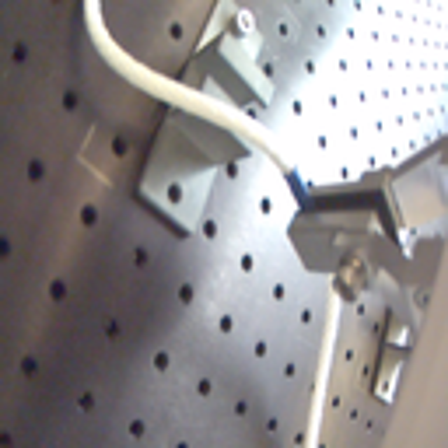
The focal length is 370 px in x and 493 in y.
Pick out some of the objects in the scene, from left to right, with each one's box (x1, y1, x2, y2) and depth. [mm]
- gray metal bracket: [136, 0, 273, 234], 151 mm
- gray metal bracket: [371, 308, 413, 406], 246 mm

